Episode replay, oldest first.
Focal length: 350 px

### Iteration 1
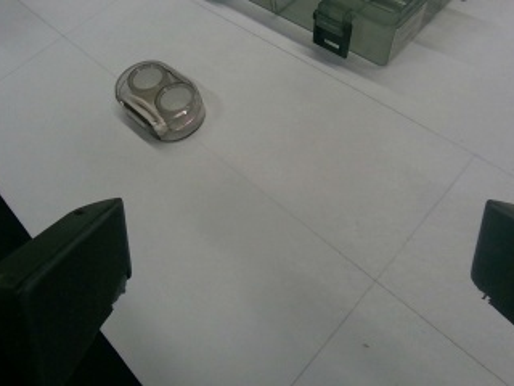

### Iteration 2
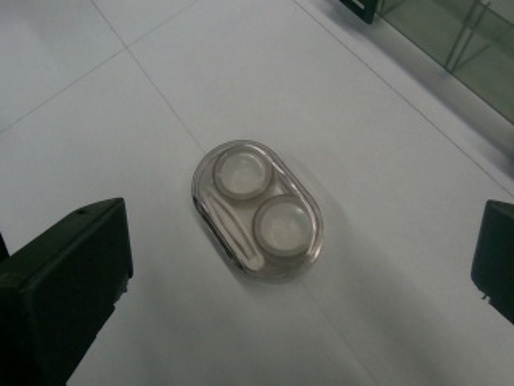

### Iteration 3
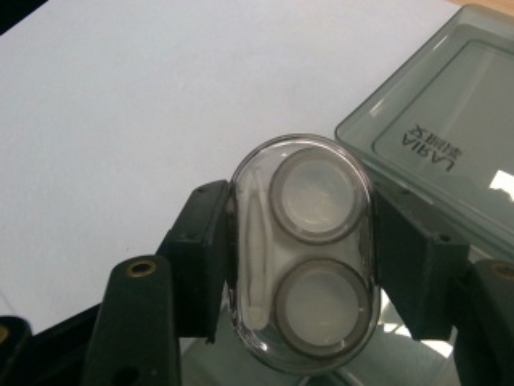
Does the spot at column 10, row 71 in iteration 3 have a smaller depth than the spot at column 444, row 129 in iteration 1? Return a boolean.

false

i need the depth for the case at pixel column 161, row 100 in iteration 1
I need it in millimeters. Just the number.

219

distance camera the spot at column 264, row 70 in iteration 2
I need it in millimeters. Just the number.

185

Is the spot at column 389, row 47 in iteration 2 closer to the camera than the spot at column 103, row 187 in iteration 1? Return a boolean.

true

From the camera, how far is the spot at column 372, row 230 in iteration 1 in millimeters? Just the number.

179

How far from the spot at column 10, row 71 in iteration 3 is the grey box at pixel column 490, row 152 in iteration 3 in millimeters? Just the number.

317

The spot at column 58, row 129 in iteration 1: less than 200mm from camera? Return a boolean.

false

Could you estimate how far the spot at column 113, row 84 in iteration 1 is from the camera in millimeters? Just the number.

257

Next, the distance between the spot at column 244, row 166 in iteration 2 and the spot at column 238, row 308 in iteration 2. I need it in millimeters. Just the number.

60

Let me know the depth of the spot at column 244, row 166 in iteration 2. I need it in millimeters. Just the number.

150

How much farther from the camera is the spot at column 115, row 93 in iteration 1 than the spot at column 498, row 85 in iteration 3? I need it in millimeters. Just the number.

51

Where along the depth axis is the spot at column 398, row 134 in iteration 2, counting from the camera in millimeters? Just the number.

160

